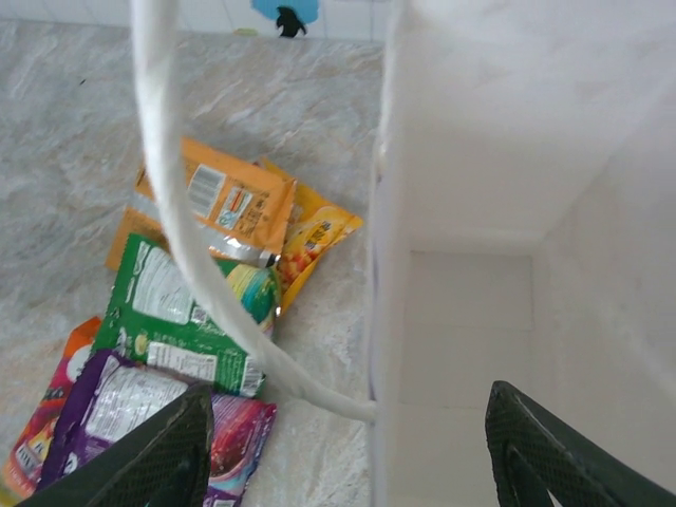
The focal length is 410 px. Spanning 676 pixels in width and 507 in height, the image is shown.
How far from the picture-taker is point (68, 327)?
417 millimetres

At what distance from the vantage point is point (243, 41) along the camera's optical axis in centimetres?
53.1

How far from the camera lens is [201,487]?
0.283 feet

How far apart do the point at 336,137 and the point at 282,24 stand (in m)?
0.201

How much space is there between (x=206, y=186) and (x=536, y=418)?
0.356 meters

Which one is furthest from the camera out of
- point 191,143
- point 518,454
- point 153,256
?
point 191,143

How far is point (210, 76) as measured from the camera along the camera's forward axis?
51.6 centimetres

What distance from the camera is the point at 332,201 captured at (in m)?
0.427

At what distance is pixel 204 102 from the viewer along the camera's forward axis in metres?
0.502

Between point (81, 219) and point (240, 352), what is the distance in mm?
274

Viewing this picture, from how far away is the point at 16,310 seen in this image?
0.433m

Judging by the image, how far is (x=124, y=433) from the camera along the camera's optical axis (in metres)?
0.319

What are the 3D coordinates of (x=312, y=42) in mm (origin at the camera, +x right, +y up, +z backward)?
(-37, 264, -514)

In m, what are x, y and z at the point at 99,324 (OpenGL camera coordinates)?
(-0.239, -0.070, -0.405)

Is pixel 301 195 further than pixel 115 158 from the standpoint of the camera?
No

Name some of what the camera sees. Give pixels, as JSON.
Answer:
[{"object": "loop handle", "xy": [174, 211]}]

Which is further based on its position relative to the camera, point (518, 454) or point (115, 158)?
point (115, 158)

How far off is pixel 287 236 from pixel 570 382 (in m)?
0.261
